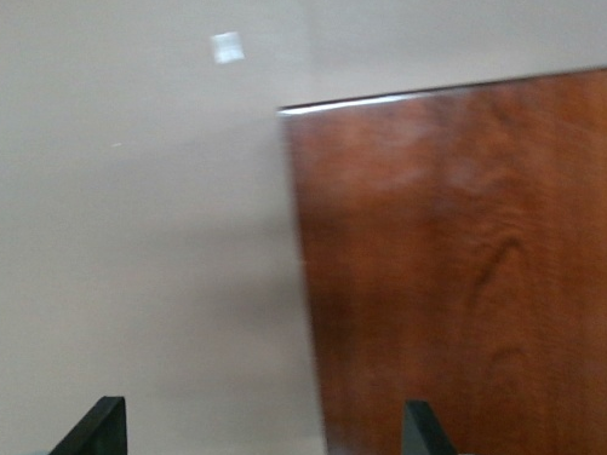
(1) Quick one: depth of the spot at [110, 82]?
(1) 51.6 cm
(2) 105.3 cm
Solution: 1
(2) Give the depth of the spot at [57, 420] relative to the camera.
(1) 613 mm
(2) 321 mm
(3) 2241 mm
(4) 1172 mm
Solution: 1
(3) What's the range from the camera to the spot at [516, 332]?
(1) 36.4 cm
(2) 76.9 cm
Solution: 1
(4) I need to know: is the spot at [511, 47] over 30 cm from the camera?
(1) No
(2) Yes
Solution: 2
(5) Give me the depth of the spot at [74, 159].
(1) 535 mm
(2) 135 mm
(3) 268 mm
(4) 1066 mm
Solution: 1
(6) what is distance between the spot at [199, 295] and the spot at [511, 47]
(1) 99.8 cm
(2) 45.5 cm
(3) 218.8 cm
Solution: 2
